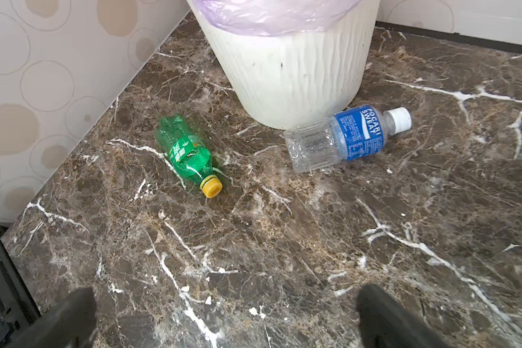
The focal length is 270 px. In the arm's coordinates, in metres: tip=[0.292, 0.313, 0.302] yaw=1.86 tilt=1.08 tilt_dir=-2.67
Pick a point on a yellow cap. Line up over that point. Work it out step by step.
Yellow cap: pixel (212, 187)
Going straight down, the gripper lands at: (303, 323)
Offset right in the picture ≈ -0.103 m
Offset up in the picture ≈ 0.162 m
Picture right, in the arm's axes = (cos(yaw), sin(yaw)) = (cos(1.86), sin(1.86)) = (-0.285, 0.958)
Picture up, in the arm's axes = (-sin(yaw), cos(yaw)) = (-0.958, -0.285)
Move = offset right × picture right + offset up × picture up = -0.103 × (-0.285, 0.958) + 0.162 × (-0.958, -0.285) = (-0.126, -0.145) m
New position = tip + move = (0.292, 0.313) + (-0.126, -0.145) = (0.166, 0.168) m
Length of the move = √((-0.126)² + (-0.145)²) = 0.192 m
Lined up before the move (within 0.02 m)? 0.192 ≥ 0.02, so no
